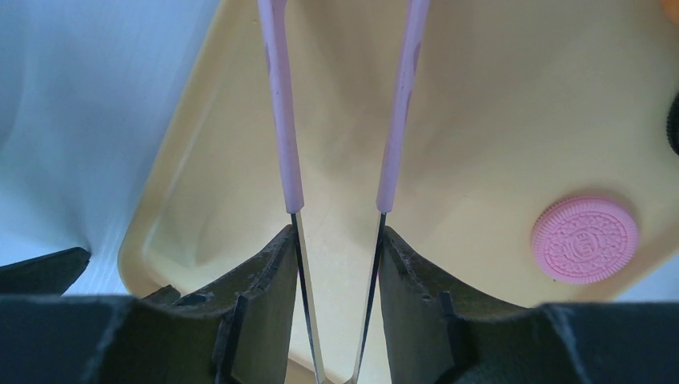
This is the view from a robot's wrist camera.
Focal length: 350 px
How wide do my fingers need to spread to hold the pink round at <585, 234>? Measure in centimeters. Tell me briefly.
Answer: It measures about 4.6 cm.
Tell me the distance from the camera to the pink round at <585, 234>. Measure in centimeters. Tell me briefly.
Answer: 16.0 cm, roughly.
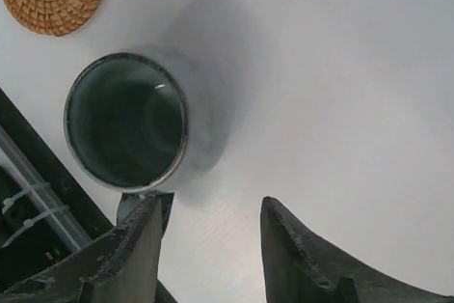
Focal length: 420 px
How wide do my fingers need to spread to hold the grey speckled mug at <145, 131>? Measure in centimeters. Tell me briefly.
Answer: It measures about 9.0 cm.
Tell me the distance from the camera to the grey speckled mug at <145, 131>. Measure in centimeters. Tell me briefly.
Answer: 31.7 cm, roughly.
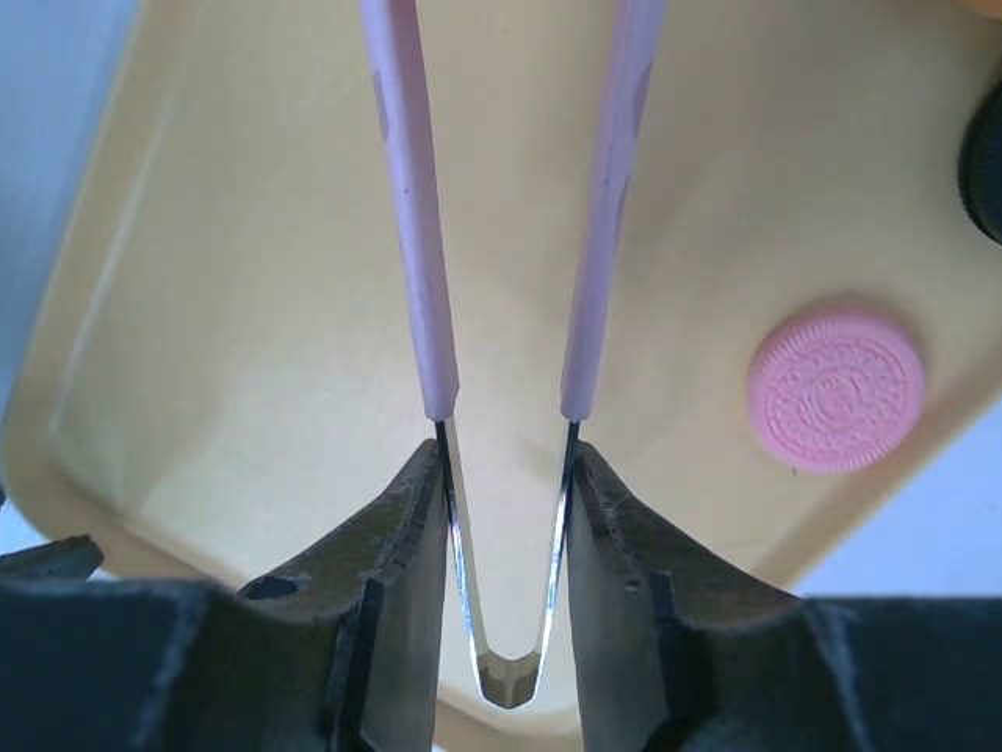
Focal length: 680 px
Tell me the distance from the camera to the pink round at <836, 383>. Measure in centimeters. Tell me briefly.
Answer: 17.8 cm, roughly.
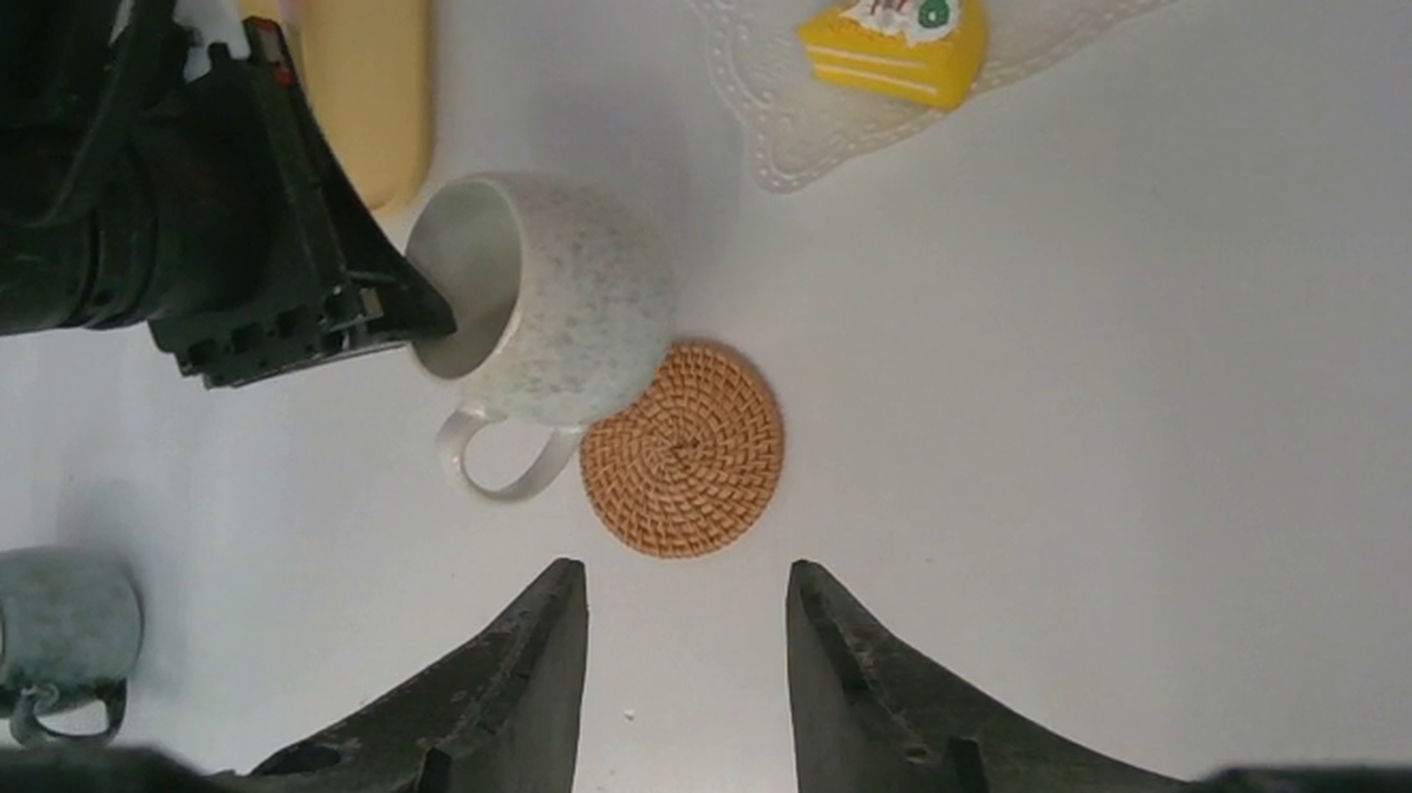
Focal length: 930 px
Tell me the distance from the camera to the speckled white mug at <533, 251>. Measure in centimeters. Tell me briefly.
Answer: 31.3 cm, roughly.
